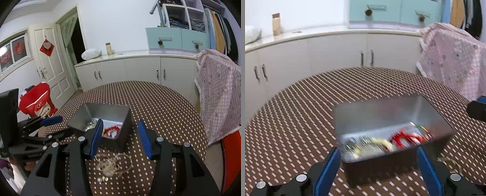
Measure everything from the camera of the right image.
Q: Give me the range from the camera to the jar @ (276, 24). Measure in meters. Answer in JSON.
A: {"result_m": 0.96}
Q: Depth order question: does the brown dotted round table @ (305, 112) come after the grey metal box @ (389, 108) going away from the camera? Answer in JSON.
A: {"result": true}
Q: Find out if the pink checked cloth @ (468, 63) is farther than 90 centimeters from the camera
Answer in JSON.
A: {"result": false}
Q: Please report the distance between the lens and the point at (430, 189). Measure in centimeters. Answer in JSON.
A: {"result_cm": 7}
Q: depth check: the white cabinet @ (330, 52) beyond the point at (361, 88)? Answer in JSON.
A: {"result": true}
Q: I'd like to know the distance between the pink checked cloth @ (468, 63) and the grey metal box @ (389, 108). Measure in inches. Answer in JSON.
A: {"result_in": 28}
